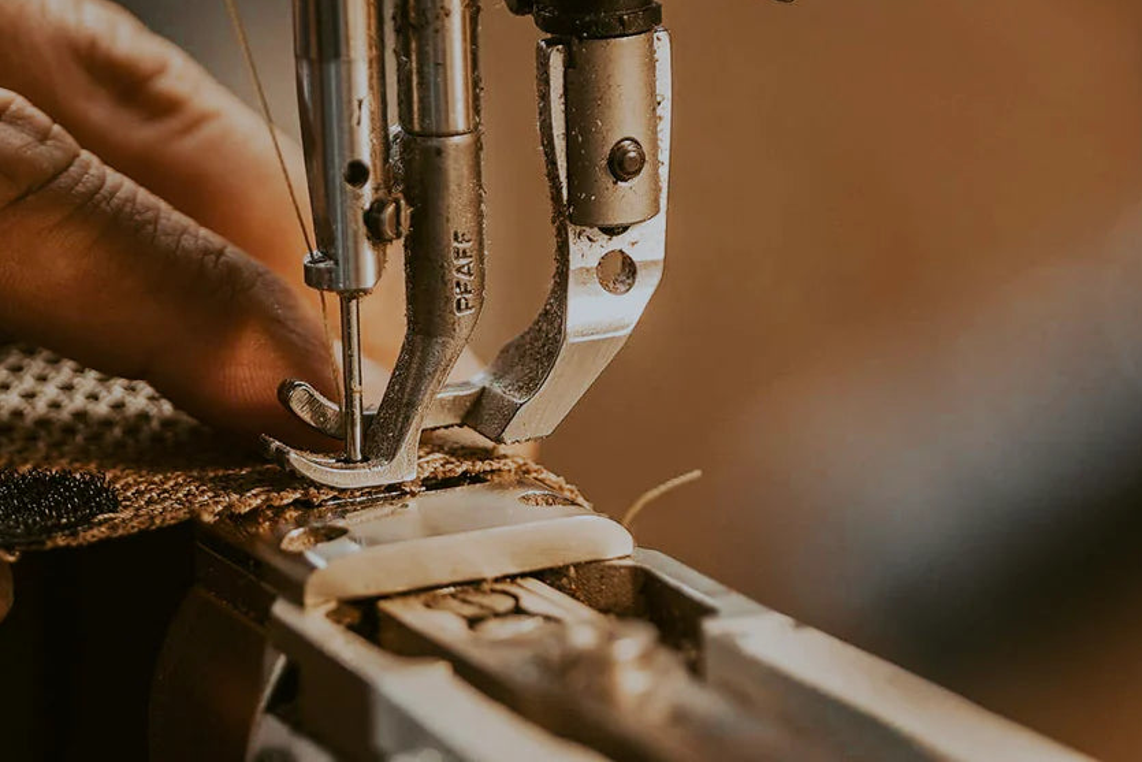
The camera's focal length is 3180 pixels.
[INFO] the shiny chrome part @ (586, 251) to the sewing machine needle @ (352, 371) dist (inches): 1
